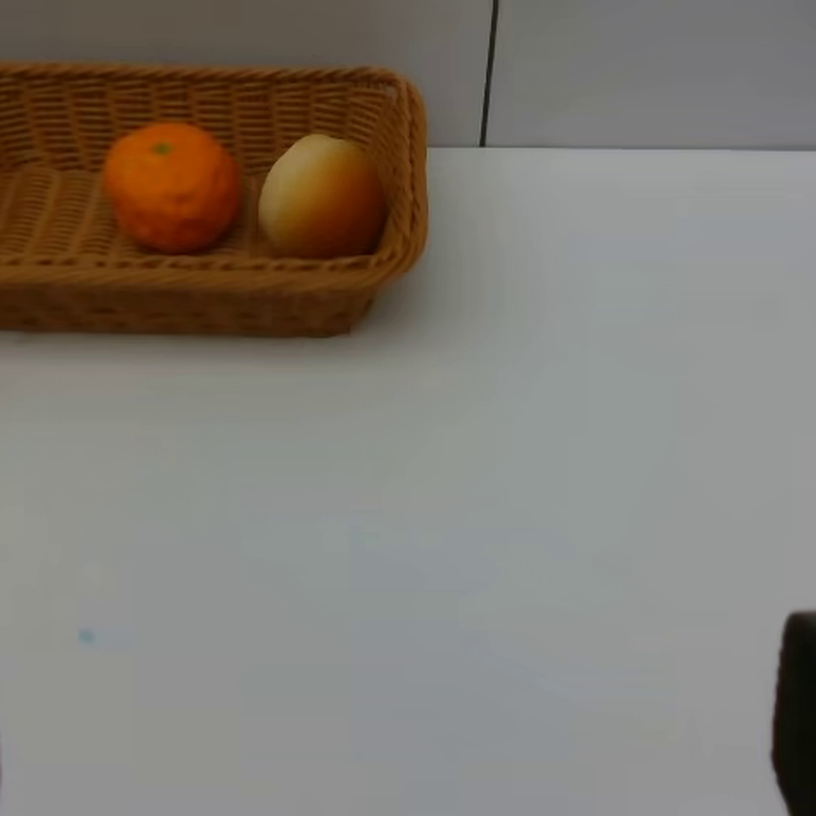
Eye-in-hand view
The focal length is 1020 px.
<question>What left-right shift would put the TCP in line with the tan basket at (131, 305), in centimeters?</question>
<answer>Probably 11.4 centimeters left.</answer>
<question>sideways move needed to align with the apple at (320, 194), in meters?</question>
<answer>From here, 0.017 meters left.</answer>
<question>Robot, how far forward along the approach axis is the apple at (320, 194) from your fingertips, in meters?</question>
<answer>0.429 meters in the pointing direction.</answer>
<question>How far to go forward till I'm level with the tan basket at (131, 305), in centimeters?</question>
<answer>41.1 centimeters from the fingertips.</answer>
